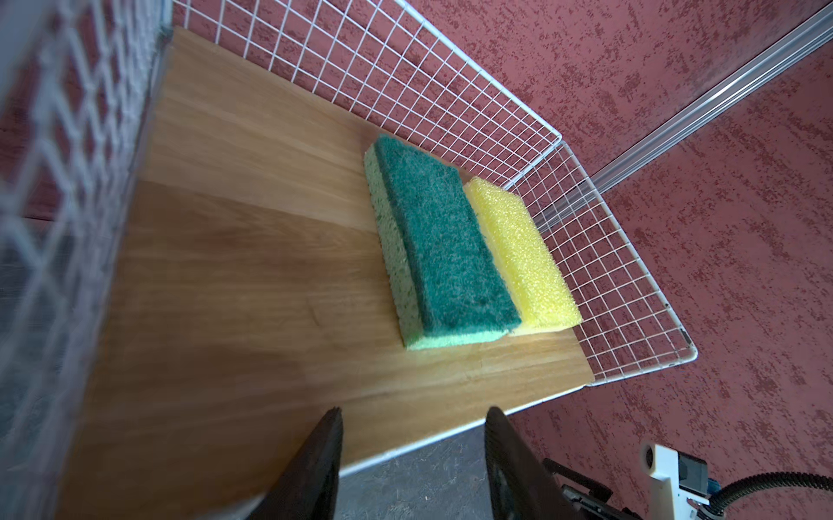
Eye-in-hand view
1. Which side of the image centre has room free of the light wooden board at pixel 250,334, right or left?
Right
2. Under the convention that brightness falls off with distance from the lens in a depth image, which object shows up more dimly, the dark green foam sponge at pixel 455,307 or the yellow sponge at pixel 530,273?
The yellow sponge
